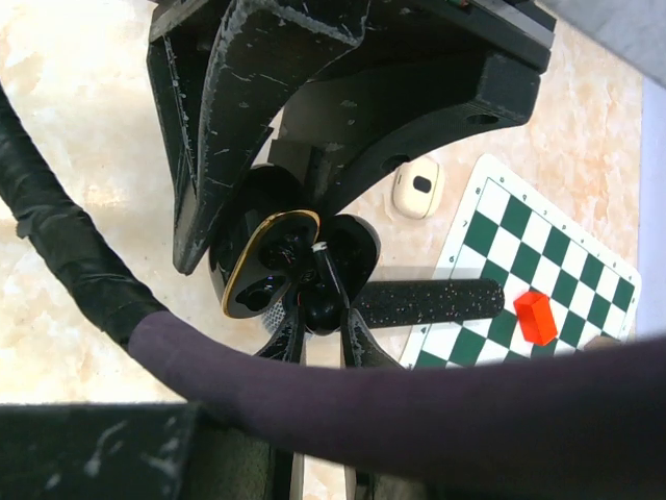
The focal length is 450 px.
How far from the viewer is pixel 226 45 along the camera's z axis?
0.09 m

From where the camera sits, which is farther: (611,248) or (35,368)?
(611,248)

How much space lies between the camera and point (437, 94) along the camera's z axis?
0.356 feet

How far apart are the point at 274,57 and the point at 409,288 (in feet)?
1.02

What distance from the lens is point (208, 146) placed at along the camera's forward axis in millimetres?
117

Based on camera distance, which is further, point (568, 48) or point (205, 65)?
point (568, 48)

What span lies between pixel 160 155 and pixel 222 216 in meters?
0.20

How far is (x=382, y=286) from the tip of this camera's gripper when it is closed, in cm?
22.5

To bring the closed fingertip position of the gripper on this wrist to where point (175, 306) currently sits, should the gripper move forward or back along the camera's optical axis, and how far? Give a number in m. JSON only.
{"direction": "forward", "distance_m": 0.177}

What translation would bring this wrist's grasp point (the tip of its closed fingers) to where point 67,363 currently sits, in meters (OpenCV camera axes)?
(-0.174, 0.053, 0.148)

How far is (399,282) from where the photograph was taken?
0.38 meters

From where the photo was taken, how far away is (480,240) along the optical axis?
0.45m

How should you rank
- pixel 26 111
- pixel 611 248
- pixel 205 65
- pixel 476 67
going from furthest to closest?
1. pixel 611 248
2. pixel 26 111
3. pixel 205 65
4. pixel 476 67

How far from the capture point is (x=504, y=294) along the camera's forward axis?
0.47m

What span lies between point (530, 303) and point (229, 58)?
45.0 cm

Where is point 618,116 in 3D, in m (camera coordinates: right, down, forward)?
(0.353, -0.165, 0.548)

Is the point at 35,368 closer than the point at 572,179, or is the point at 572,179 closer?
the point at 35,368

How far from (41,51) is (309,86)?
225 millimetres

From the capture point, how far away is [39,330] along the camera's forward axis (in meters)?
0.29

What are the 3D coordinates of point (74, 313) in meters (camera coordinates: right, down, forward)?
(-0.171, 0.042, 0.297)

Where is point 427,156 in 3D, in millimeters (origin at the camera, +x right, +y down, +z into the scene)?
(88, -86, 418)

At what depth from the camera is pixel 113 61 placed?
29.9cm

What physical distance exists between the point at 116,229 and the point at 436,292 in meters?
0.26

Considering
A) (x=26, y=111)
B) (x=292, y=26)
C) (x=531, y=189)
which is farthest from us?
(x=531, y=189)

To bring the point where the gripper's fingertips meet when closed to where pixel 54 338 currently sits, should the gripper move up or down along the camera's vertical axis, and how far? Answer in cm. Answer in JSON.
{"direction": "down", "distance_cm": 3.6}

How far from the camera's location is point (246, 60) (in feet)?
0.30

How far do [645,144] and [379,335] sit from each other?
1.523ft
